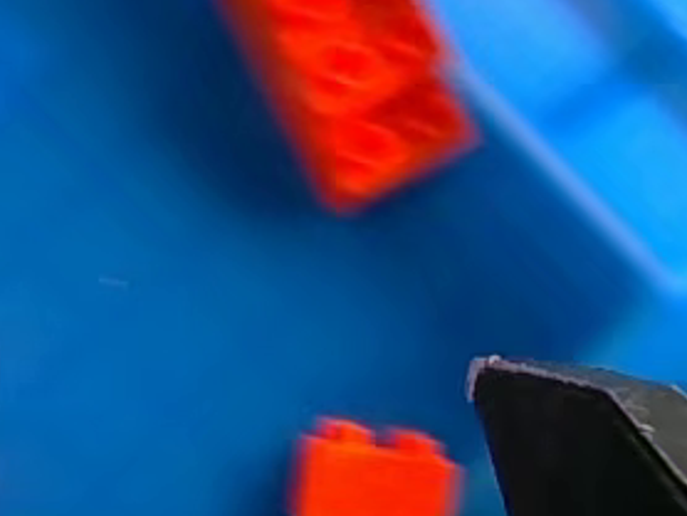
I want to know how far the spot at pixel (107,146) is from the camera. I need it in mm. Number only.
218
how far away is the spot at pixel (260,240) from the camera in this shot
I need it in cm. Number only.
21.8
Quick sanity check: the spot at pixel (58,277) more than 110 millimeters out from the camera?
Yep
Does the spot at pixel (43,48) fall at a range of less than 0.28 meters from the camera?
Yep
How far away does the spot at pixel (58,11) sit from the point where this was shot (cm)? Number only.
22.2
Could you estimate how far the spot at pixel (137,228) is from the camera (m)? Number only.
0.216
